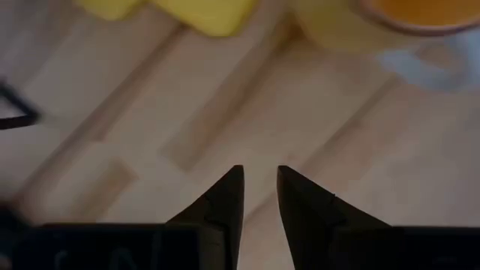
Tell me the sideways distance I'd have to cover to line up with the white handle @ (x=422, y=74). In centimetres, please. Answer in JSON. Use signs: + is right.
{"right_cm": 12.7}
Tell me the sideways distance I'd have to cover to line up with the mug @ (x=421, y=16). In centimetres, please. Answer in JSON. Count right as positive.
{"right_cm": 5.7}
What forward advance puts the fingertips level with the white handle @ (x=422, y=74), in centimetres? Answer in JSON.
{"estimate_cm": 9.2}
